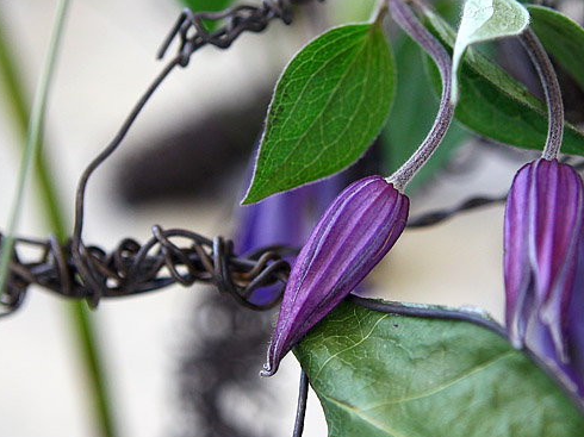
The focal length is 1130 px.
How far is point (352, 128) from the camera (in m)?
0.25
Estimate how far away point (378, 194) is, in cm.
22.0
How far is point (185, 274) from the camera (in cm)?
25.9
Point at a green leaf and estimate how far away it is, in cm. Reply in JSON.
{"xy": [447, 411], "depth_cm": 20.9}
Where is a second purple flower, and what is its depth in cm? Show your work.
Pixel: (541, 249)
Endpoints: (532, 344), (548, 161)
Size in pixels = sqrt((548 - 532)**2 + (344 - 161)**2) = 184 px
Real size ~ 3.4 cm
Depth = focal length * real size / size in pixels = 1130 * 3.4 / 184 = 20.9 cm
